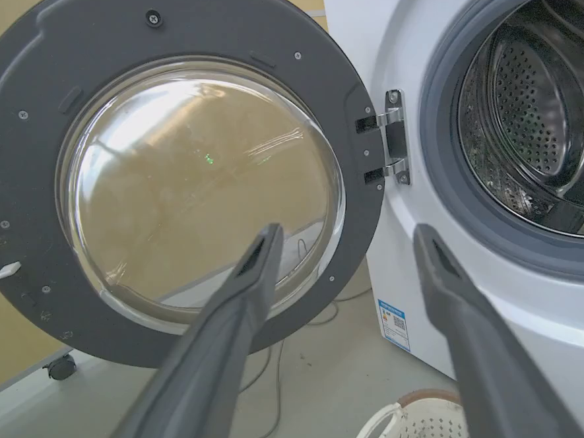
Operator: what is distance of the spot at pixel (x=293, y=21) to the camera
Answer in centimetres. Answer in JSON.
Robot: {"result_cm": 35.3}
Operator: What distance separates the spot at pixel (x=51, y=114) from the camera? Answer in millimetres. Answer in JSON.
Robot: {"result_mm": 326}
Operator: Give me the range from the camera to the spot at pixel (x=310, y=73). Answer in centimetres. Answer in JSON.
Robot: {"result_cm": 37.8}
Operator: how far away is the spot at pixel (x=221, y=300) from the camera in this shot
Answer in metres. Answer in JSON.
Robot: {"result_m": 0.085}
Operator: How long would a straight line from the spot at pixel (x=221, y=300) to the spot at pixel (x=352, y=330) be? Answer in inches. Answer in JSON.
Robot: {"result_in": 30.5}
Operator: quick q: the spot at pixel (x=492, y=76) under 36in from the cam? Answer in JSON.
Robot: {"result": true}
